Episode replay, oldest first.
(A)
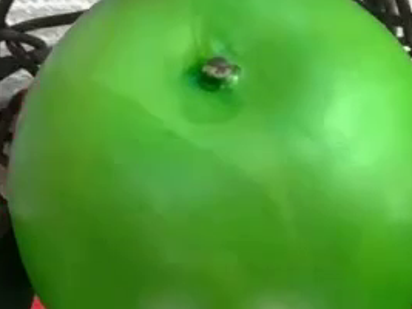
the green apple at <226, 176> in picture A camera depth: 6.9 centimeters.
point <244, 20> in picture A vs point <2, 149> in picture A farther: Point <2, 149> in picture A.
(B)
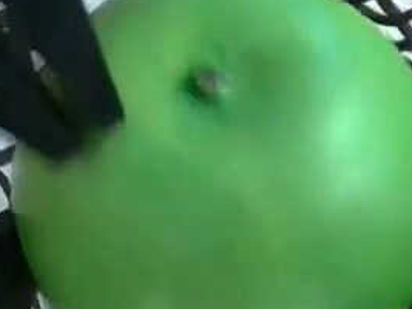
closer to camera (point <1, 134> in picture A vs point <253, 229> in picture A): Point <253, 229> in picture A.
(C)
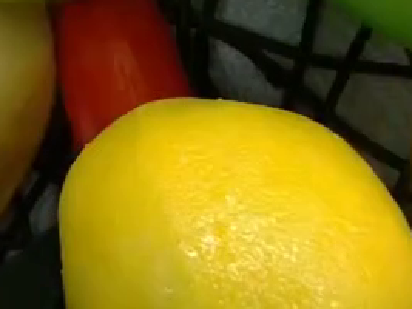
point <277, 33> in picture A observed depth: 7.3 centimeters.
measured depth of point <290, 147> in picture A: 6.9 centimeters.
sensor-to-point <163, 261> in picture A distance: 7.1 centimeters.
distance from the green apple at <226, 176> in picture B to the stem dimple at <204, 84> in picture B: 1.4 centimeters.
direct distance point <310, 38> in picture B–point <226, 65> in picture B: 1.3 centimeters.
